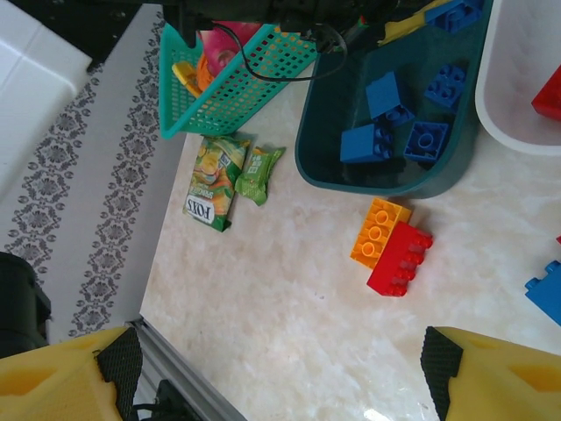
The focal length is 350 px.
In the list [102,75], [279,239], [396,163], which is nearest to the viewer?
[396,163]

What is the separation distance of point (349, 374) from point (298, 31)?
30.1 cm

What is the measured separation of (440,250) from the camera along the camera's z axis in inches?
11.62

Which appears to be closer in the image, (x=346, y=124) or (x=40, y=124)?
(x=40, y=124)

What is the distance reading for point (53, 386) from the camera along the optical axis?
0.061m

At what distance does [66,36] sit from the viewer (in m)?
0.156

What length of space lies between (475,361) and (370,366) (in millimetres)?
276

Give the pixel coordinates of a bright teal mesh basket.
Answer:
[237, 79]

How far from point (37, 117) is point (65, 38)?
43 mm

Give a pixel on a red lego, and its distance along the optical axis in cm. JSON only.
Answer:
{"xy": [400, 259], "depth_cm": 28.8}

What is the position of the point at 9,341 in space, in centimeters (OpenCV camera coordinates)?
(-17.0, 8.0, 21.4)

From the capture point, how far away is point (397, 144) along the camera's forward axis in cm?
34.3

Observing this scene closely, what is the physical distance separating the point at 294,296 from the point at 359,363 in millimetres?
108

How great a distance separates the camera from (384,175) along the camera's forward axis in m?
0.346

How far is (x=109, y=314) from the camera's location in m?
0.707

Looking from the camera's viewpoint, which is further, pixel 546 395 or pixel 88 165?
pixel 88 165

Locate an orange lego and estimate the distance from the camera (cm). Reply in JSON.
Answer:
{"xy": [377, 230], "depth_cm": 32.5}

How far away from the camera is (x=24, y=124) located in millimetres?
171

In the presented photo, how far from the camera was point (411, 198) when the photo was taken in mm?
304

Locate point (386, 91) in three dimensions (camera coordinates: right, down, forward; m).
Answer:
(0.101, -0.117, 0.327)
